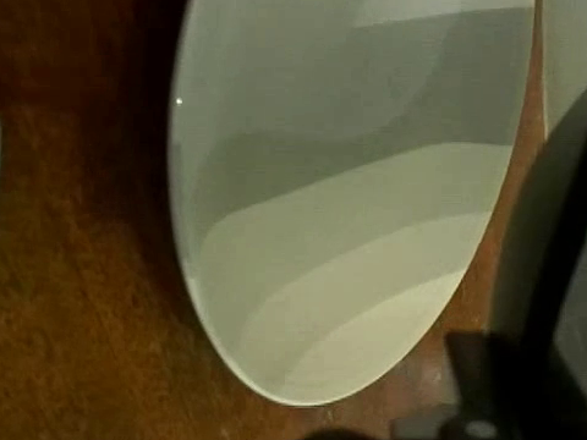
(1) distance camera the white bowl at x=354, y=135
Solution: 345 mm.
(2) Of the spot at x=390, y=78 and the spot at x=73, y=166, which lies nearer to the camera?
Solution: The spot at x=73, y=166.
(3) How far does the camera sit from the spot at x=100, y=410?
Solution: 278 mm.
